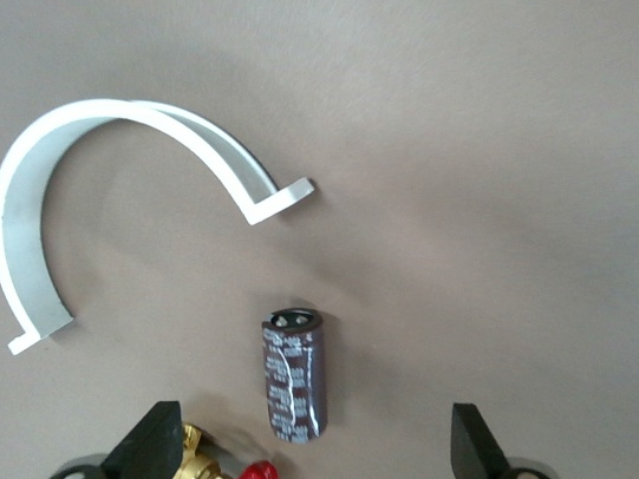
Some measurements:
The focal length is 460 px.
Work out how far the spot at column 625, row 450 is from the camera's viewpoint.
21 centimetres
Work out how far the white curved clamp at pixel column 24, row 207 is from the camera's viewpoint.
25 centimetres
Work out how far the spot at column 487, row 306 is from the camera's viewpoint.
21 centimetres
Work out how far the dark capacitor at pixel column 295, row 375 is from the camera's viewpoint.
22 centimetres
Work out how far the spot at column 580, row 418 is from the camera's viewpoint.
21 centimetres
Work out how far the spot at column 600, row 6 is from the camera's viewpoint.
17 centimetres
